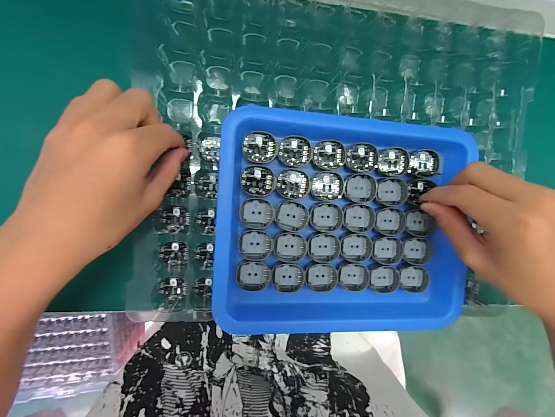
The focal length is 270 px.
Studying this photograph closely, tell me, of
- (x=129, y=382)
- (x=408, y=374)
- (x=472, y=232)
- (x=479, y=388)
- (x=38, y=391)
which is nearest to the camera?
(x=472, y=232)

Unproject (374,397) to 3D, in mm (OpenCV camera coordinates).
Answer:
(103, 200, 283)

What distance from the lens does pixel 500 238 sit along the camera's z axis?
18.0 centimetres

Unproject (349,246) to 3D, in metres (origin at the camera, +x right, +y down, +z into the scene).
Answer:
(0.064, 0.034, 0.238)

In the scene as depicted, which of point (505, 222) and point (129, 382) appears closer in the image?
point (505, 222)

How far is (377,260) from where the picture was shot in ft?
0.795

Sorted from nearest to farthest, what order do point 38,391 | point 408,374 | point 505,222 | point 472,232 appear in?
point 505,222 → point 472,232 → point 38,391 → point 408,374

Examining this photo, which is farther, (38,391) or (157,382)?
(38,391)

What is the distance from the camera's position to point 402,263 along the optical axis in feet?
0.815

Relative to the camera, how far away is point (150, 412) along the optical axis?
0.744ft

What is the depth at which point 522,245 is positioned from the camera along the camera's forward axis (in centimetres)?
17.1

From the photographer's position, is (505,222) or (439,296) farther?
(439,296)

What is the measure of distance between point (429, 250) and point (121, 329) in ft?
2.032

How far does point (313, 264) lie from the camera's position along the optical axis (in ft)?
0.764

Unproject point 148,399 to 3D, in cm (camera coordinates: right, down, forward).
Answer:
(-11.3, 16.8, 23.4)

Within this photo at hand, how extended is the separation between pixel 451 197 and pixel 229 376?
0.898 ft

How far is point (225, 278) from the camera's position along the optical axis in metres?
0.206

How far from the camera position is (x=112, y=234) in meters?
0.166

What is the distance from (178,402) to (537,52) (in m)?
0.475

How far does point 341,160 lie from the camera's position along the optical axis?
23.0cm

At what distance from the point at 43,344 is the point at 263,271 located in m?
0.615

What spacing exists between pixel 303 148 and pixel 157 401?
0.257 meters

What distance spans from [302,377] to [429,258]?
19.6cm
